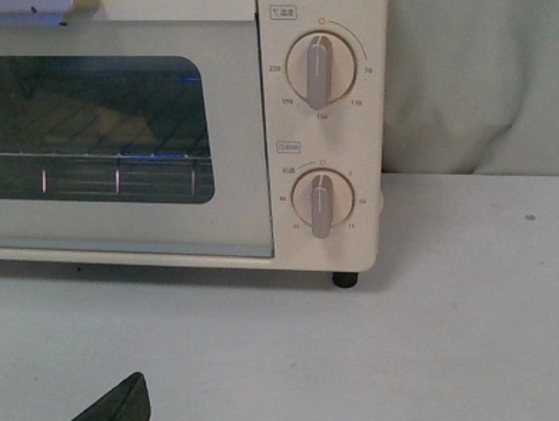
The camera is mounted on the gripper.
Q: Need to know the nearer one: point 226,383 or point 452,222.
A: point 226,383
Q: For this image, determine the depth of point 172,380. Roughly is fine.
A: 31 cm
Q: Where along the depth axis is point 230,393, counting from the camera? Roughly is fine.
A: 30 cm
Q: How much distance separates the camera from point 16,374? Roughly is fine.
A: 32 cm
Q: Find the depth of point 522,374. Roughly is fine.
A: 30 cm
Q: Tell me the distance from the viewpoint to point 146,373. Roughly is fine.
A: 32 cm
